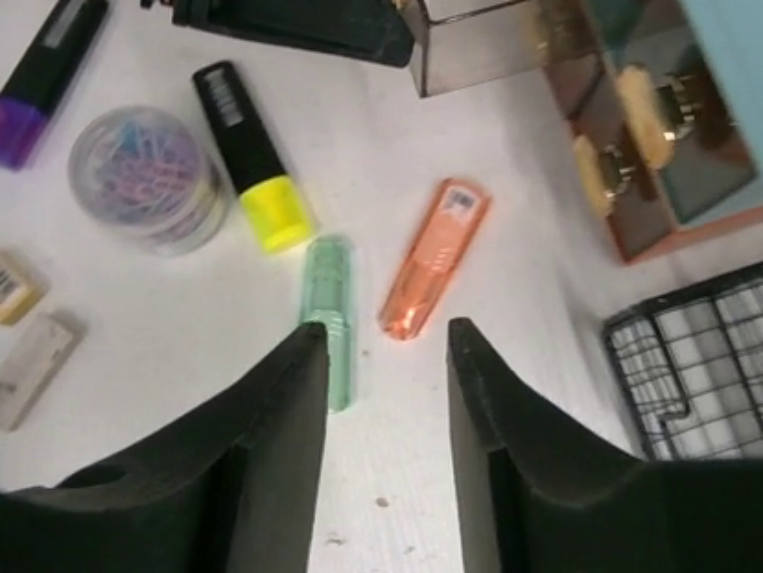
How far would the fingers have to move in a straight line to touch the yellow highlighter? (in cm) Reply in plain English.
=> approx 21.9 centimeters
How far left or right should I steer the arm to line up with the purple marker at 34,91? (in cm) Reply in plain English.
=> Approximately 18.5 centimeters to the left.
Is it a move to the right to line the TCP up with the orange marker at 459,205? True or false?
=> true
left or right of the gripper, the brass drawer handle at 607,174? Reply in plain English.
=> Going by the photo, right.
Please tell me the depth of the brass drawer handle at 607,174 as seen from the camera. (in cm) Reply in plain English.
=> 32.9 centimeters.
